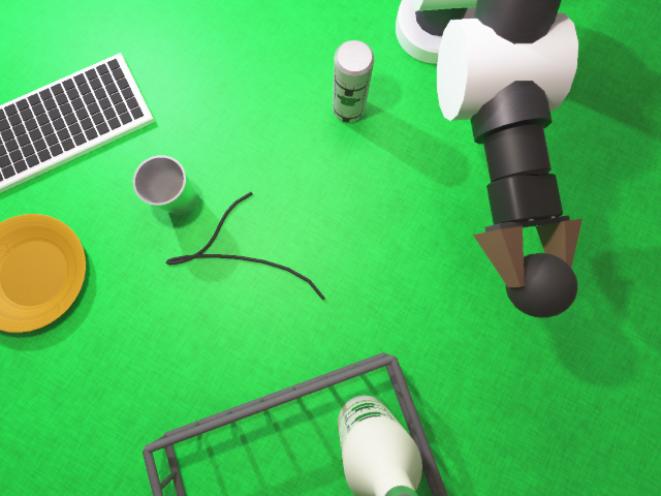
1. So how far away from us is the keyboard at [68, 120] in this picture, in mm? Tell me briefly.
The depth is 652 mm.
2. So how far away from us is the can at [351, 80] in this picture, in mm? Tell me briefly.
The depth is 558 mm.
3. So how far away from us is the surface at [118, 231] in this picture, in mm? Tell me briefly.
The depth is 636 mm.
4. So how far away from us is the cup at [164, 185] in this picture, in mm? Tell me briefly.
The depth is 628 mm.
